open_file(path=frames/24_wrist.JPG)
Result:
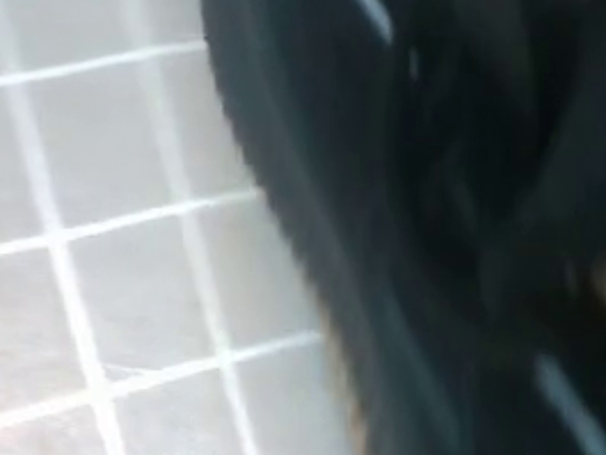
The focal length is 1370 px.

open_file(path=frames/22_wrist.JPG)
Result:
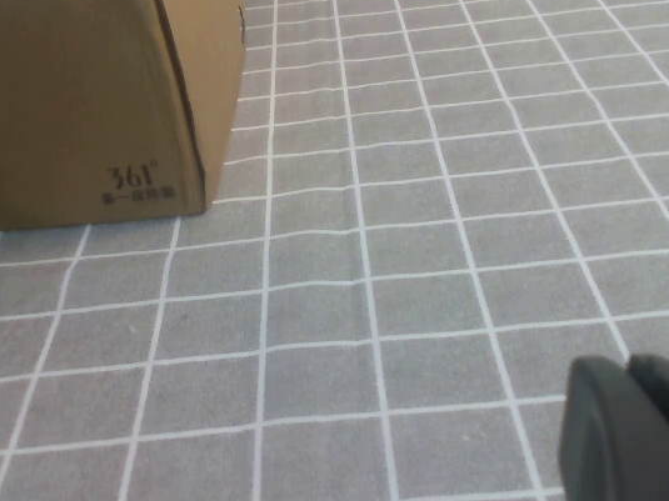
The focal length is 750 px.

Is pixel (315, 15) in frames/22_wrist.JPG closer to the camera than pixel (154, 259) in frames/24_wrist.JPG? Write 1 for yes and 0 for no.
0
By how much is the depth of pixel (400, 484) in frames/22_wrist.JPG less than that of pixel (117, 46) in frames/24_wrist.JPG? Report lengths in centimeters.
17.6 cm.
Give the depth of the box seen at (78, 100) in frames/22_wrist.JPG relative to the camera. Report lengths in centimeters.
33.1 cm.
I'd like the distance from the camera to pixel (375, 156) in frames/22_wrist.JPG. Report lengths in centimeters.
43.0 cm.
